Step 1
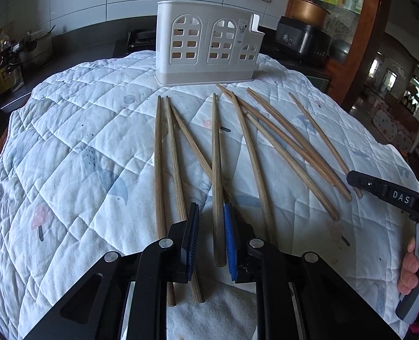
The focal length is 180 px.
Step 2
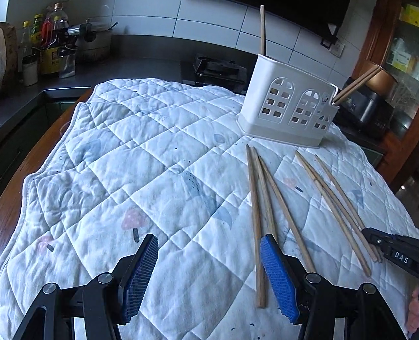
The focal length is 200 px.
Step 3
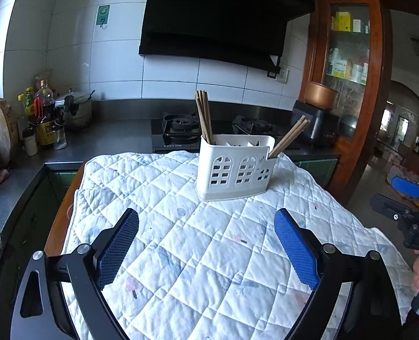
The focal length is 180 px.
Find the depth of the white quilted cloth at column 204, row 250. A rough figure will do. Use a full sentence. Measured from the camera, the white quilted cloth at column 204, row 250 is 12 in away.
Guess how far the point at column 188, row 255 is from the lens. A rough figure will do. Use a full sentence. From the viewpoint of this photo, the point at column 188, row 255 is 12 in away.
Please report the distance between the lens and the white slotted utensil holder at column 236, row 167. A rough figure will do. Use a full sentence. From the lens, the white slotted utensil holder at column 236, row 167 is about 16 in away.
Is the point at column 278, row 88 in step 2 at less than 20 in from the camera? Yes
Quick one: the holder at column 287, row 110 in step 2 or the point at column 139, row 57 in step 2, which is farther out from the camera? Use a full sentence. Comparing the point at column 139, row 57 in step 2 with the holder at column 287, row 110 in step 2, the object at greater depth is the point at column 139, row 57 in step 2.
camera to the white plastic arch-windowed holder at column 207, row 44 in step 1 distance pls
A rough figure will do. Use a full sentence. Looking through the camera, the white plastic arch-windowed holder at column 207, row 44 in step 1 is about 9 in away.
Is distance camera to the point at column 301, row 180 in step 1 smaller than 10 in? Yes
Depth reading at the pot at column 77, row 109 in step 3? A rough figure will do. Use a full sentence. The photo places the pot at column 77, row 109 in step 3 at a depth of 26 in.
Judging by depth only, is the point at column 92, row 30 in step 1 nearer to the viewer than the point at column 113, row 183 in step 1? No
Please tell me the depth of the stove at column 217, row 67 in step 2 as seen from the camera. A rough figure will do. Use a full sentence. From the lens, the stove at column 217, row 67 in step 2 is about 28 in away.
